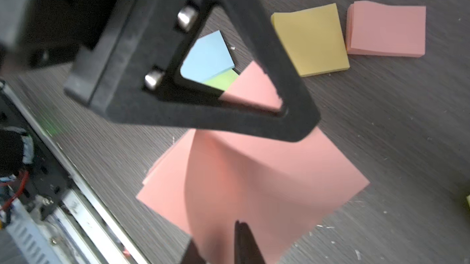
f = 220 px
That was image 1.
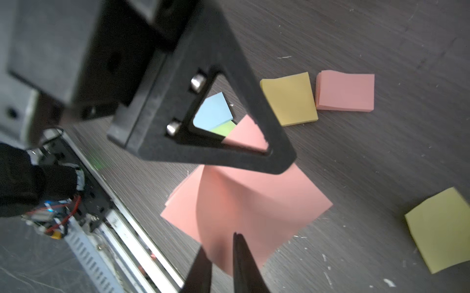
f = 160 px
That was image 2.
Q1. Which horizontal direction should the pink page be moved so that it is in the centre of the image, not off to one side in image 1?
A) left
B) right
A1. A

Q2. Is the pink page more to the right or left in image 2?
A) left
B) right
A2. B

